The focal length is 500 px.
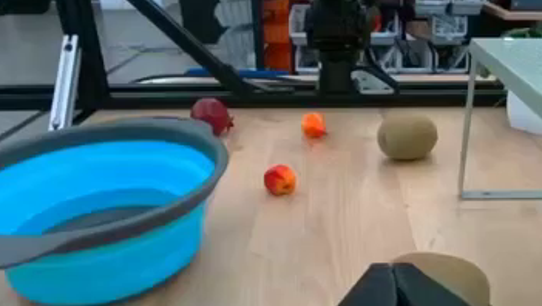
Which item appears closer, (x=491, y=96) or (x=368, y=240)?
(x=368, y=240)

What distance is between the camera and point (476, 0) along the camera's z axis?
2145mm

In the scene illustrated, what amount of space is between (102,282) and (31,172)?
15.4cm

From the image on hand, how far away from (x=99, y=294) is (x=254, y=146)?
1.042 ft

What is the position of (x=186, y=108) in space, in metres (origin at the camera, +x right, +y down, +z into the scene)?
(-0.121, -0.063, 0.770)

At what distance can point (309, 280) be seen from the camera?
0.371 m

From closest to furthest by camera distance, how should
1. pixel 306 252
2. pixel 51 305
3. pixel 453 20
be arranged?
pixel 51 305, pixel 306 252, pixel 453 20

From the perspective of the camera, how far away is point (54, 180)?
449 millimetres

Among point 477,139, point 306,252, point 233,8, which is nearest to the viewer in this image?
point 306,252

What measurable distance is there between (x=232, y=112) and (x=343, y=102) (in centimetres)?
16.4

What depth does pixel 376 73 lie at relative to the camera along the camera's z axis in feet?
2.524

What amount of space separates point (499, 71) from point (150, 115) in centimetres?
53.0

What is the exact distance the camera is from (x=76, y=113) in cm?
76.6

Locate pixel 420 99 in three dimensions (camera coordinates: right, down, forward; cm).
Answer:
(22.4, -7.9, 73.4)

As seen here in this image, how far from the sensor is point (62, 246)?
290 millimetres

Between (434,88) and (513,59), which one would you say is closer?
(513,59)

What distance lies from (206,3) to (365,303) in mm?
4397

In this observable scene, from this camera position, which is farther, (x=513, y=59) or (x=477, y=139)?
(x=477, y=139)

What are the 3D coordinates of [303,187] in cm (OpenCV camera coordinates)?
(3.5, 3.6, 51.5)

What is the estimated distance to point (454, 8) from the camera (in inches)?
84.42

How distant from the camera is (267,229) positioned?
0.445 m

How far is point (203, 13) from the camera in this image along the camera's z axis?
14.251 feet

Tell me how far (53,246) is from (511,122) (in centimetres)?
57.0
